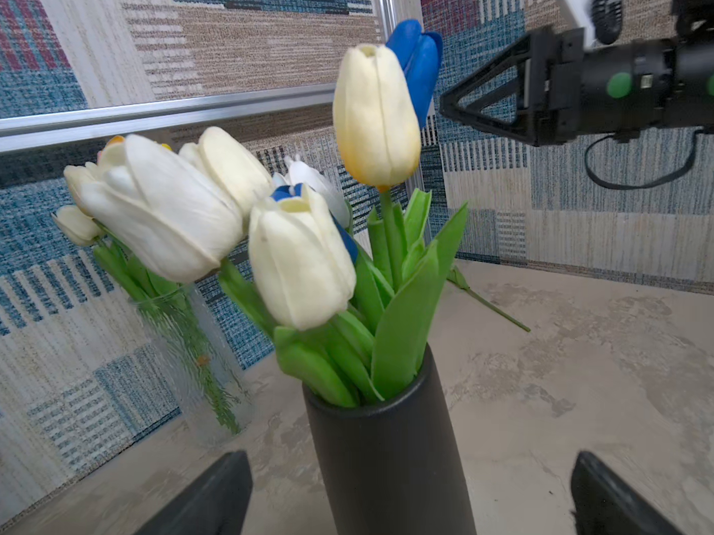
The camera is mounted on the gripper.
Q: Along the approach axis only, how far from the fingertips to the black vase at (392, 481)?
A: 46 millimetres
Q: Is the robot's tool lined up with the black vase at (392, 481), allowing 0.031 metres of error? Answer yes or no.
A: no
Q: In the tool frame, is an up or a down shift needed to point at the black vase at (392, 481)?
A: down
